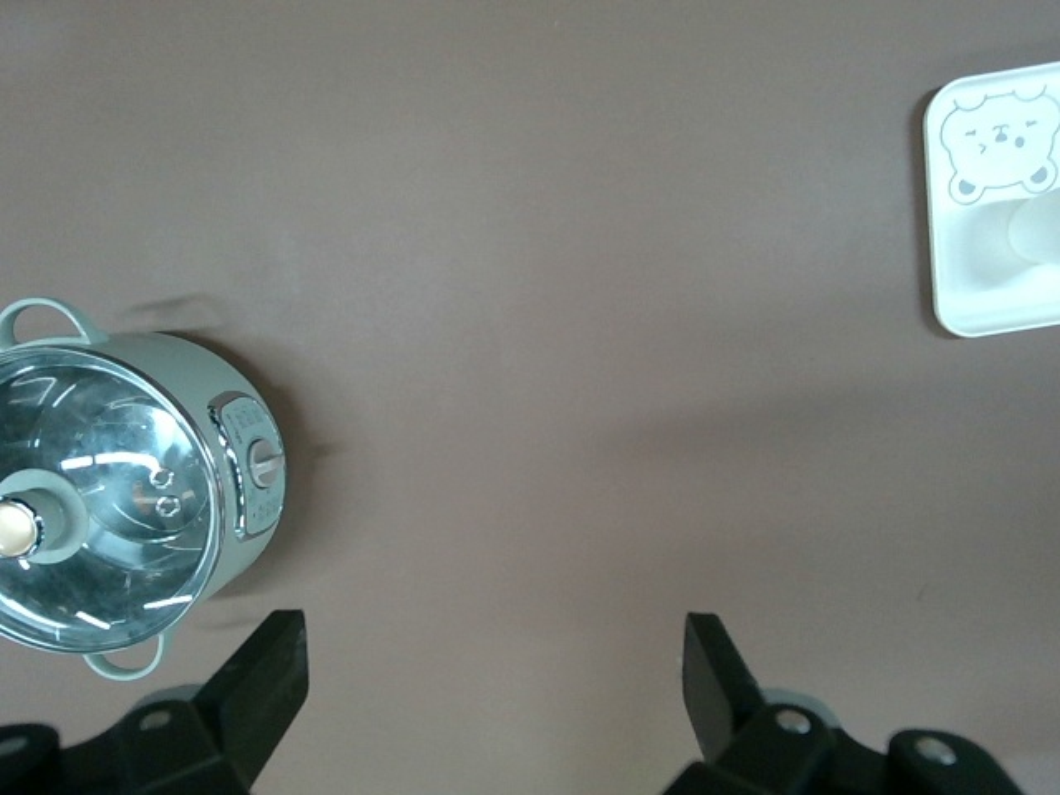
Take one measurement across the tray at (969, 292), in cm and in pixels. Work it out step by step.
Physical size ≈ 22.4 cm
Edges: (990, 73), (990, 335)
Size in the image = 335 - 73 = 262 px
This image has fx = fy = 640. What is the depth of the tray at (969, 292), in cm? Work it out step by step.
Depth = focal length · physical size / size in the image = 640 · 22.4 / 262 = 54.7 cm
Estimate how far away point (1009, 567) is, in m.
0.614
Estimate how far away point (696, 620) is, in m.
0.141
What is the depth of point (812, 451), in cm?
60.1
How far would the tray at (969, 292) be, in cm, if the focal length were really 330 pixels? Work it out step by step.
Depth = focal length · physical size / size in the image = 330 · 22.4 / 262 = 28.2 cm
